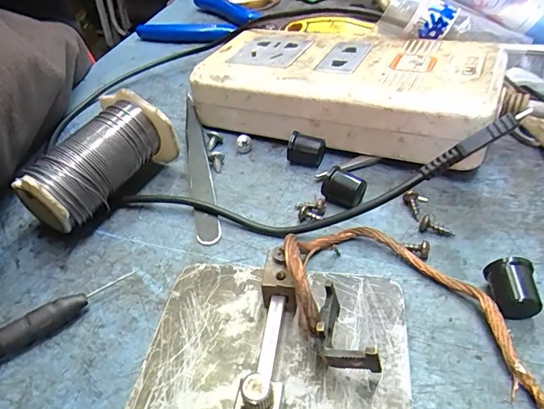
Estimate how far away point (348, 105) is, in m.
0.195
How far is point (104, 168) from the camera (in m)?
0.166
